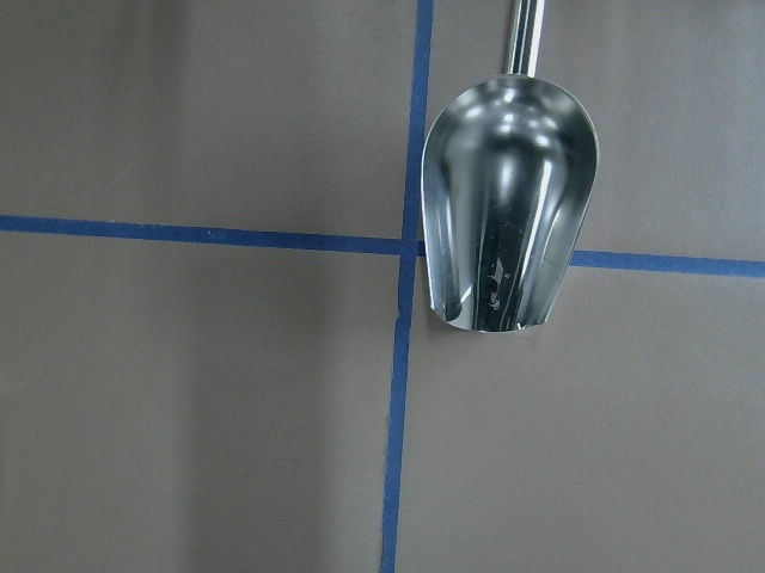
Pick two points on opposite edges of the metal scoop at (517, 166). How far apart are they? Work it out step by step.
Physical size ~ 9.6 cm
Edge pixels: (424, 154), (594, 177)
Size in pixels = sqrt((594 - 424)**2 + (177 - 154)**2) = 172 px
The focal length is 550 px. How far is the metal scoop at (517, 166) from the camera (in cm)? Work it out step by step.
Depth = focal length * physical size / size in pixels = 550 * 9.6 / 172 = 30.7 cm
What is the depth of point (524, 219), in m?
0.317
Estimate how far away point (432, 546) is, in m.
0.349
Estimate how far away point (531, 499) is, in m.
0.348
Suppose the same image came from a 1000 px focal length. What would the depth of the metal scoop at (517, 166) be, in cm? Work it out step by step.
Depth = focal length * physical size / size in pixels = 1000 * 9.6 / 172 = 55.8 cm
